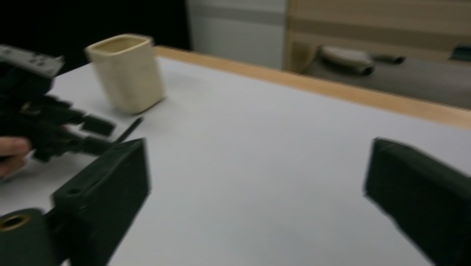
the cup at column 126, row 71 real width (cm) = 9.1
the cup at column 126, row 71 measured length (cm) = 13.6
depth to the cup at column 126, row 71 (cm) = 35.4
